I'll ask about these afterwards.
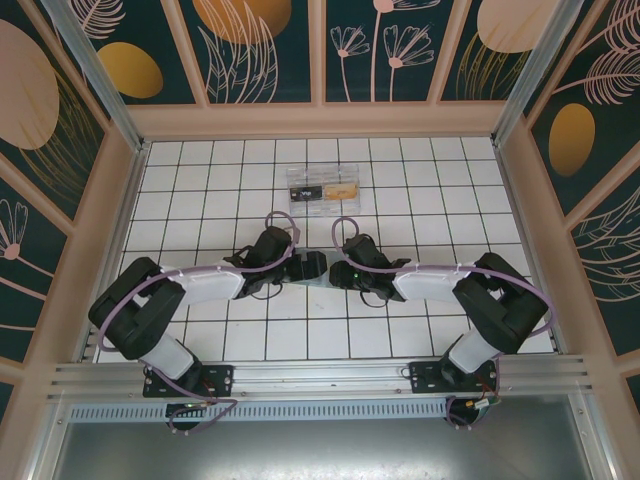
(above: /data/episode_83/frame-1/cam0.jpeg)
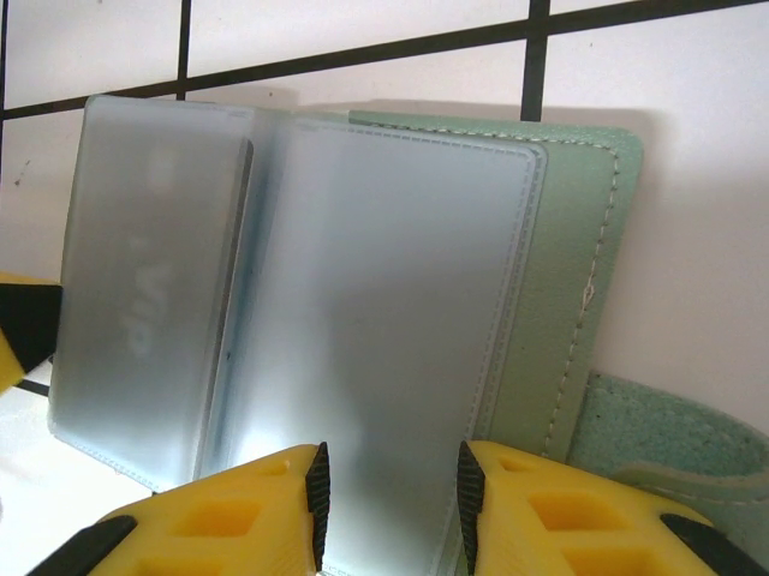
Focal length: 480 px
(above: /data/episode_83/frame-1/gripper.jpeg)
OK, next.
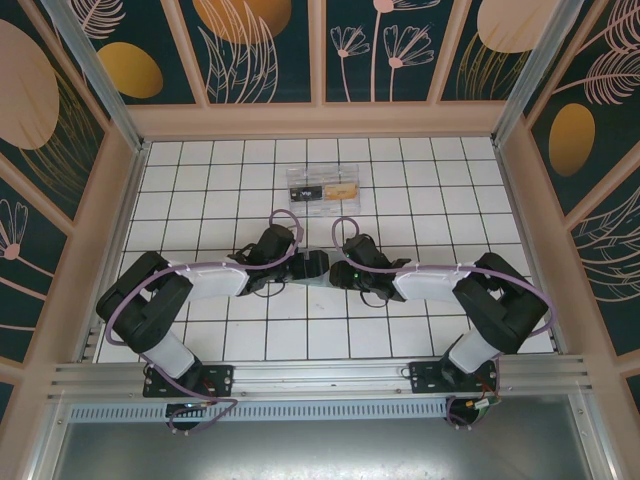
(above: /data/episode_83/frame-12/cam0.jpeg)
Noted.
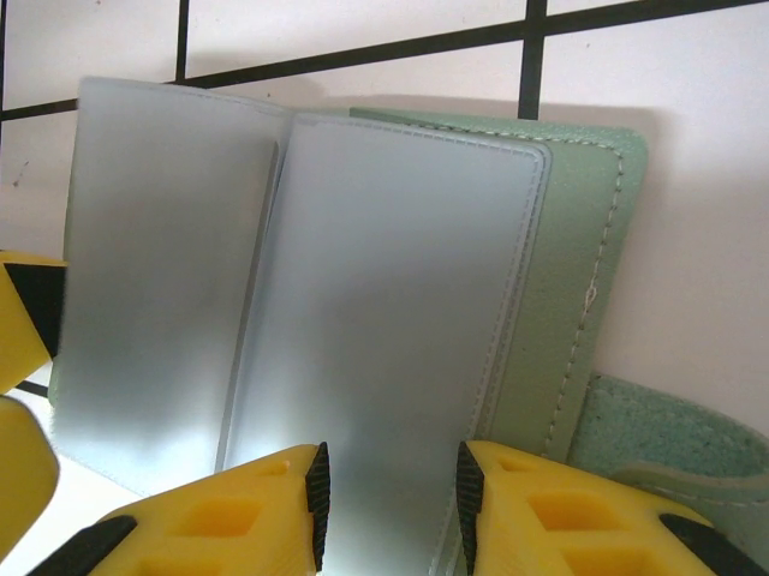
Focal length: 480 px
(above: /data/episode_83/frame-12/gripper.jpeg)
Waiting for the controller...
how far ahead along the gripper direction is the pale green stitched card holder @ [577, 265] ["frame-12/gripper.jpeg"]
Close to 0.8 centimeters.
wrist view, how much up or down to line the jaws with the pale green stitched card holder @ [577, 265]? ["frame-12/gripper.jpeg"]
Should be 4.0 centimeters up.
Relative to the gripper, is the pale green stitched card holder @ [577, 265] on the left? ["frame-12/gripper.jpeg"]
Nope
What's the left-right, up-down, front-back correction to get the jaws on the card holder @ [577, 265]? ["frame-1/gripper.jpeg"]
To get to the card holder @ [577, 265]: 3.1 centimeters right, 4.0 centimeters up and 0.7 centimeters forward.
